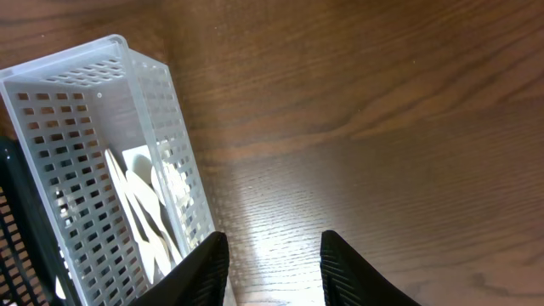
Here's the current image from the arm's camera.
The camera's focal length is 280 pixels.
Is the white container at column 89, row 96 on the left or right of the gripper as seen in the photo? The answer is left.
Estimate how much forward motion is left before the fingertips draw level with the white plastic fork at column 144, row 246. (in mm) 184 mm.
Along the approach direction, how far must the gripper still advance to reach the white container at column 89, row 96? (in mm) That'd be 238 mm.
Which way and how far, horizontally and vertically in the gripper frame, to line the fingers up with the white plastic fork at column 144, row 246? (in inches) The gripper should go 6.0 in to the left and 6.8 in down.
